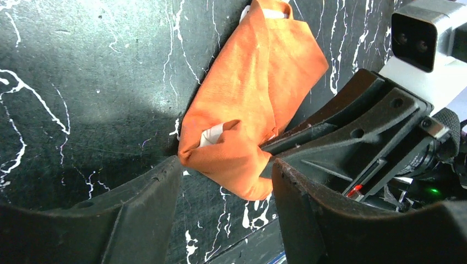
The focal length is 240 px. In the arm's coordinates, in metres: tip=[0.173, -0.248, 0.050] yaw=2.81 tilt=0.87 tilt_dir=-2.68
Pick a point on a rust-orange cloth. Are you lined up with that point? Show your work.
Rust-orange cloth: at (270, 65)
Going straight down, the gripper lands at: (211, 155)
Offset right in the image ~ 0.070 m
Offset up in the image ~ 0.057 m
Image right, in the arm's axes = (cos(yaw), sin(yaw)) = (cos(2.81), sin(2.81)) = (-0.946, 0.326)
Image up, in the arm's axes = (-sin(yaw), cos(yaw)) = (-0.326, -0.946)
Move = offset right * image right + offset up * image up = 0.070 * (-0.946, 0.326) + 0.057 * (-0.326, -0.946) = (-0.085, -0.031) m
New position = tip + move = (0.173, -0.248) + (-0.085, -0.031) = (0.088, -0.279) m
Distance to move = sqrt((-0.085)**2 + (-0.031)**2) = 0.090 m
Lined up (within 0.02 m)? 0.090 >= 0.02, so no
